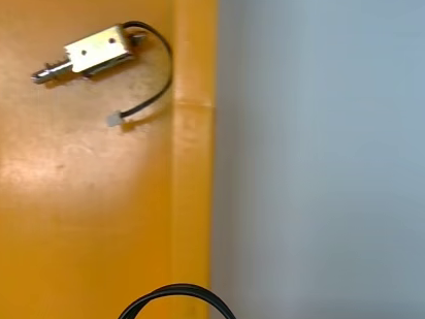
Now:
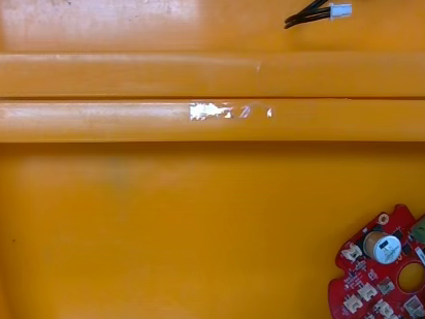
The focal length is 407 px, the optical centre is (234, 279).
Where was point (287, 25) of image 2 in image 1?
out of view
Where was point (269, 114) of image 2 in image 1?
out of view
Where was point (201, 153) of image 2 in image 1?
out of view
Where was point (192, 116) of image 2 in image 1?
out of view
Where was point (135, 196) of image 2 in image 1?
out of view
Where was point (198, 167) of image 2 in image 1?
out of view
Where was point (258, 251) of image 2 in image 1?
out of view
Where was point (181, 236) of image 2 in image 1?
out of view
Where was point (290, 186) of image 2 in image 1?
out of view
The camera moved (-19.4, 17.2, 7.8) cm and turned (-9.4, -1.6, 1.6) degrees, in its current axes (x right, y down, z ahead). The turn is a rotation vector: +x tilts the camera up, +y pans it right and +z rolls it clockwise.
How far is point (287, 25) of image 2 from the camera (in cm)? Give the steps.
In image 1: out of view, so can't triangulate
Depth ≈ 19.6 cm
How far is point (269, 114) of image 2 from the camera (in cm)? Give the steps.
In image 1: out of view, so can't triangulate
Depth ≈ 15.4 cm
